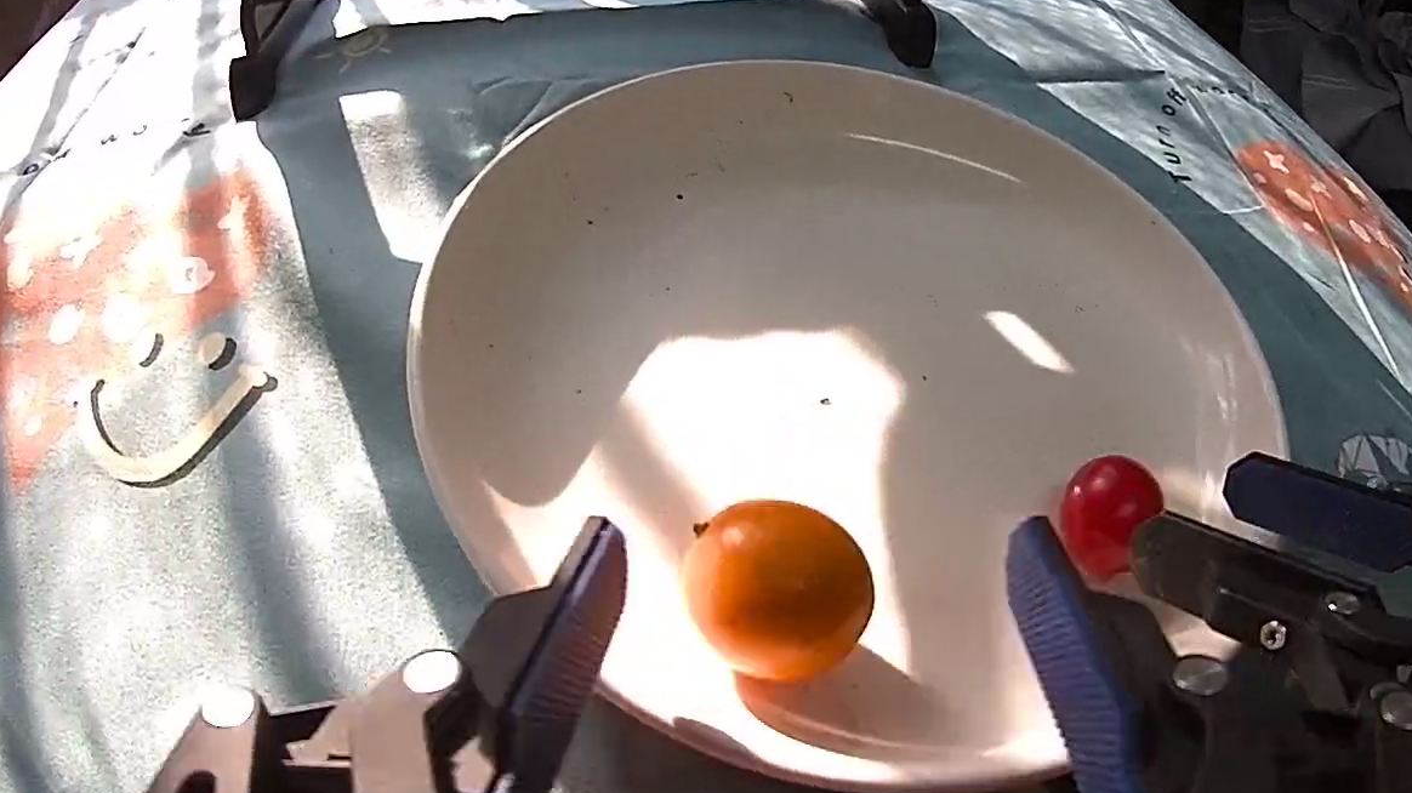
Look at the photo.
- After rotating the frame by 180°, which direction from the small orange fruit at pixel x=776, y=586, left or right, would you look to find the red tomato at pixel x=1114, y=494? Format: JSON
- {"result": "left"}
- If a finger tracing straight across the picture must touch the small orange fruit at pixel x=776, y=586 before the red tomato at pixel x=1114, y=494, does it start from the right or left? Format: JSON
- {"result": "left"}
